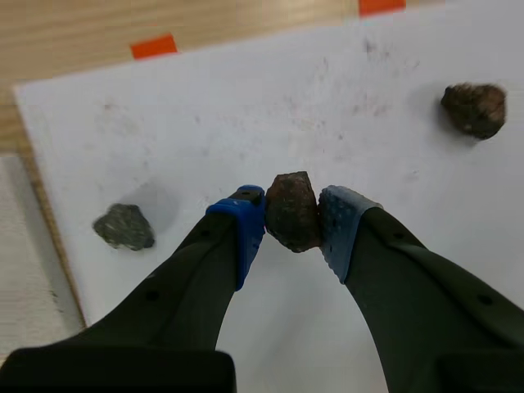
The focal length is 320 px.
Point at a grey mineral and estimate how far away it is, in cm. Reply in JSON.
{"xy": [124, 227], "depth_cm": 14.2}
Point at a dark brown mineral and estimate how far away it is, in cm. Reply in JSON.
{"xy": [474, 109], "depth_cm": 13.0}
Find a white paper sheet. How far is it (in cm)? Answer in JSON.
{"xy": [246, 107], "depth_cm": 14.9}
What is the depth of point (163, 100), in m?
0.15
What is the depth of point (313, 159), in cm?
15.4
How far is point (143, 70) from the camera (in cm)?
14.6
